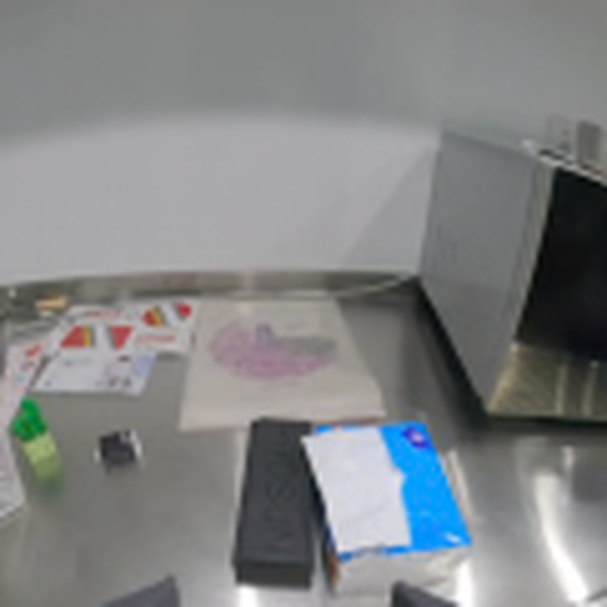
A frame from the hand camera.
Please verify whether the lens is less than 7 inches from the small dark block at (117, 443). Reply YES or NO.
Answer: NO
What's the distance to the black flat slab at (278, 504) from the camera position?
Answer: Approx. 31.3 centimetres
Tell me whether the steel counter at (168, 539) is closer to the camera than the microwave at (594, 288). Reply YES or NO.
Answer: YES
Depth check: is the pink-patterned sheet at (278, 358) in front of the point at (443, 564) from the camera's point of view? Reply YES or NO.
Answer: NO
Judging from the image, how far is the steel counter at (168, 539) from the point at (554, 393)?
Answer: Approx. 43.7 centimetres
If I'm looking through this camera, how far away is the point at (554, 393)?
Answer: Approx. 44.2 centimetres
